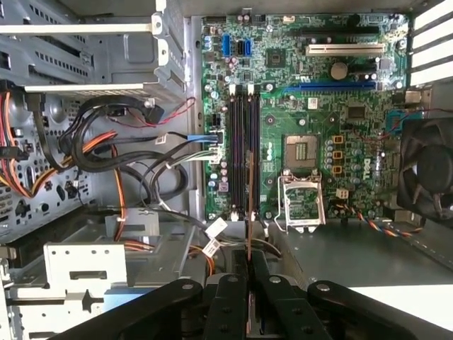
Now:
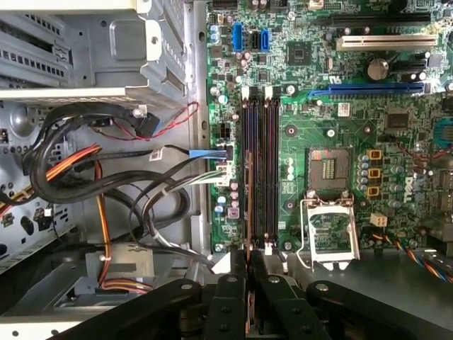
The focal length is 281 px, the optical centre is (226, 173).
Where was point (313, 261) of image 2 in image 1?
[288, 226]
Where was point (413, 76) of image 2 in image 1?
[366, 77]
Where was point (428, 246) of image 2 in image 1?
[384, 215]
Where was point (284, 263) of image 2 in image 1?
[265, 229]
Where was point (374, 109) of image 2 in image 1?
[337, 103]
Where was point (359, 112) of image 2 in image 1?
[325, 105]
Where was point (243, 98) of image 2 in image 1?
[231, 94]
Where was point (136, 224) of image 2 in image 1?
[145, 196]
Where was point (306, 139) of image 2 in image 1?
[282, 127]
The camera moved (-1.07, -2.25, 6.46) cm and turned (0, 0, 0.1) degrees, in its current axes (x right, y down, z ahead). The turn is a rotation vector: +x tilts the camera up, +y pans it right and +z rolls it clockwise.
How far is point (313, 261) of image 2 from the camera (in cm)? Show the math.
In image 1: (288, 226)
Lens distortion: small
With the camera's turn undone = (288, 226) rotated by (0, 0, -0.1) degrees = (288, 226)
Shift in y = 226 − 261 = -35 px
Pixels from centre = 226 − 173 = 53 px
Depth = (focal length × move down − pixels from centre × move ahead) / shift = (281 × (-2.25) − 53 × 6.46) / (-35) = (-632.25 − 342.38) / (-35) = -974.63 / (-35) = 27.8 cm
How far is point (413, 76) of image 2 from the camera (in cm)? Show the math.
In image 1: (366, 77)
Lens distortion: small
With the camera's turn undone = (366, 77) rotated by (0, 0, -0.1) degrees = (366, 77)
Shift in x = 366 − 413 = -47 px
Pixels from centre = 366 − 226 = 140 px
Depth = (focal length × move right − pixels from centre × move ahead) / shift = (281 × (-1.07) − 140 × 6.46) / (-47) = (-300.67 − 904.4) / (-47) = -1205.07 / (-47) = 25.6 cm
